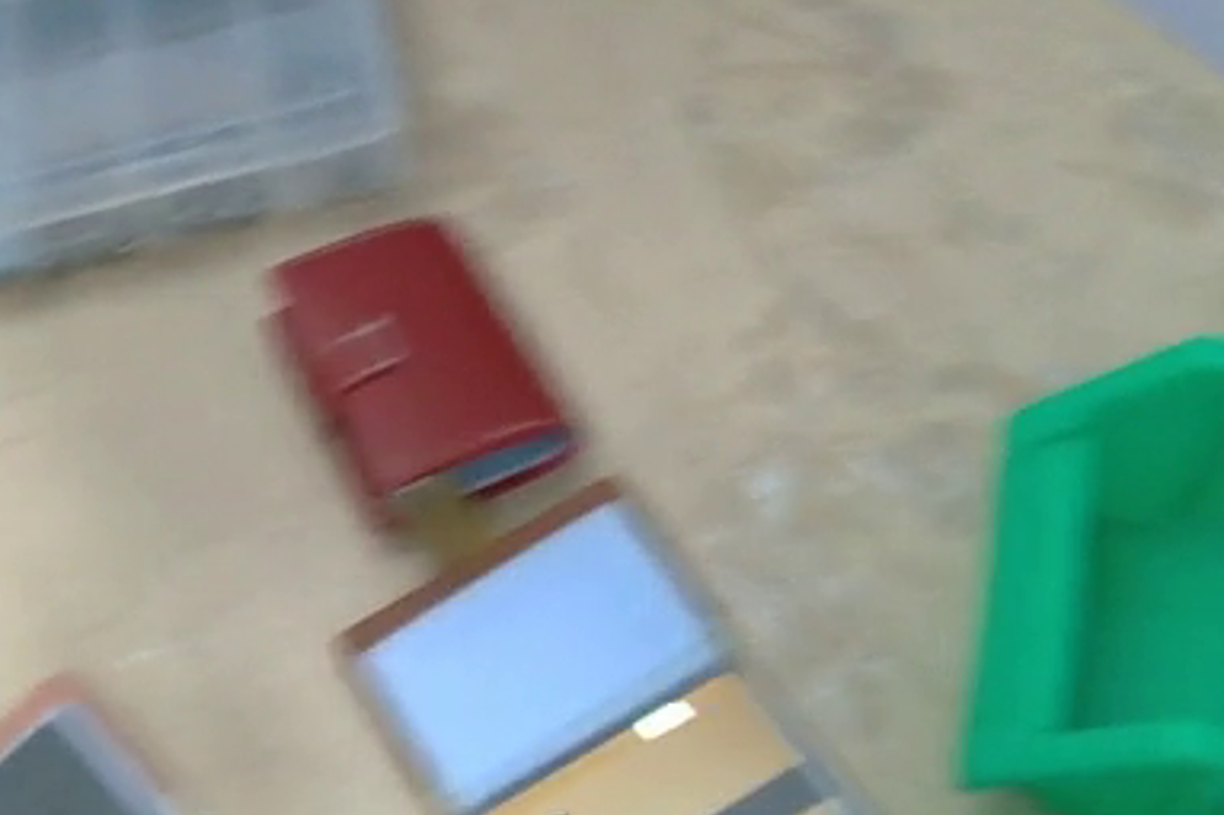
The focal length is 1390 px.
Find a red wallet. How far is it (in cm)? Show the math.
Position in the image: (410, 362)
Opposite edges: (320, 417), (504, 320)
Size in the image = sqrt((504 - 320)**2 + (417 - 320)**2) = 208 px
Physical size ~ 7.0 cm
Distance = focal length * physical size / size in the image = 1390 * 7.0 / 208 = 46.8 cm
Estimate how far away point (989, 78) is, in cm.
51.9
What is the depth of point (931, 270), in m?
0.482
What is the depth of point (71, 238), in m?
0.531
